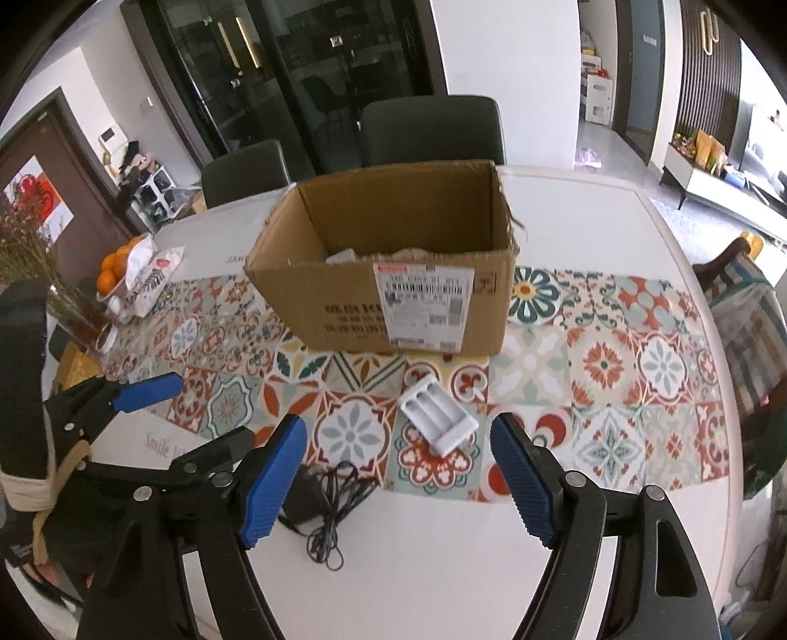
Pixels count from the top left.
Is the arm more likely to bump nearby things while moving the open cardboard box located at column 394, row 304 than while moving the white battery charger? yes
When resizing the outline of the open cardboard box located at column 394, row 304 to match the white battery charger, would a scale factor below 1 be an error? no
